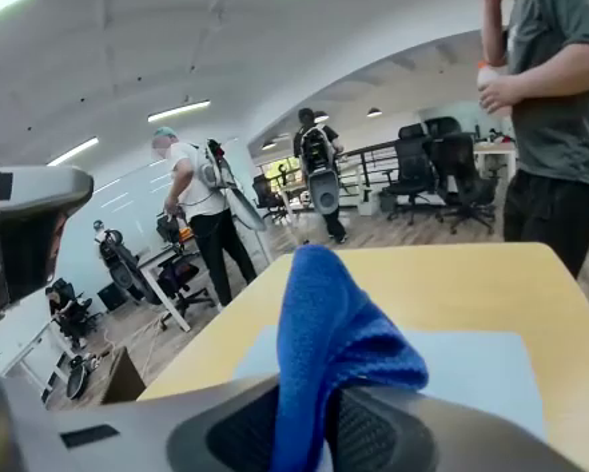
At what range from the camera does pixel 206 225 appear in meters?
1.516

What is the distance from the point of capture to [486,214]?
1740 mm

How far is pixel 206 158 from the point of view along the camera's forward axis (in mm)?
1432

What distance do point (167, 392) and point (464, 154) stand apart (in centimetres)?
211.6

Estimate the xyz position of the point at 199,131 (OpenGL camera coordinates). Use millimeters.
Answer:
(-2322, 2611, -4645)

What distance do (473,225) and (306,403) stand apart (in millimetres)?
2509

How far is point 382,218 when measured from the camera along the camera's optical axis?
8.852 ft

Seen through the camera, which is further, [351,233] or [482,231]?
[351,233]

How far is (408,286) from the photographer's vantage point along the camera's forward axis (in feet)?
0.887

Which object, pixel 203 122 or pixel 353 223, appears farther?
pixel 203 122

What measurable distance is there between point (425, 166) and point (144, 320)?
164.44 inches

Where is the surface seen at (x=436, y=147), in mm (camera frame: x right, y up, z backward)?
(1187, 806, -1478)

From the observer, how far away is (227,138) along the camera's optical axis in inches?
200.80

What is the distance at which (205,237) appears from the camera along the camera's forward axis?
153.8 cm

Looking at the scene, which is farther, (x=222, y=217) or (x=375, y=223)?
(x=375, y=223)

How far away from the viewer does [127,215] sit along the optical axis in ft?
12.839

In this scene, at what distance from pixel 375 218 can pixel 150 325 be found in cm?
334.6
